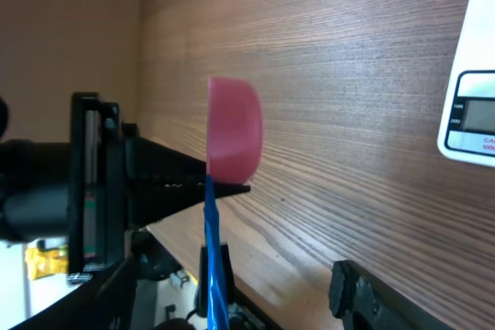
Relative to the scale at (486, 131), is steering to the right a move away from or toward it?
Toward
If we cropped this photo down to only its left half, would the part of the scale at (486, 131) still be in it?
No
